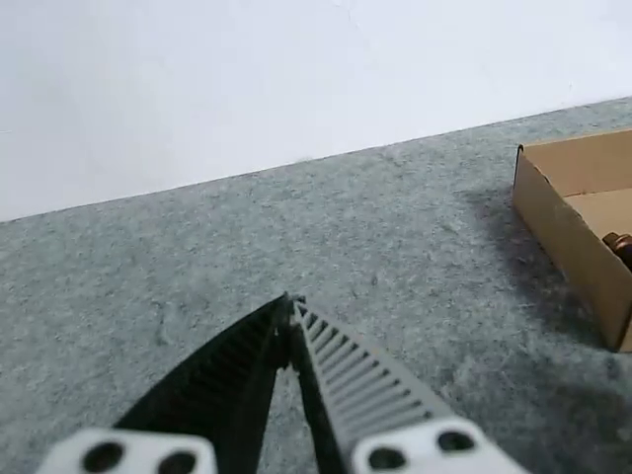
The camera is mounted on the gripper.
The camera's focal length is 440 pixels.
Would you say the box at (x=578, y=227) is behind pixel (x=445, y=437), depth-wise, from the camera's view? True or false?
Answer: True
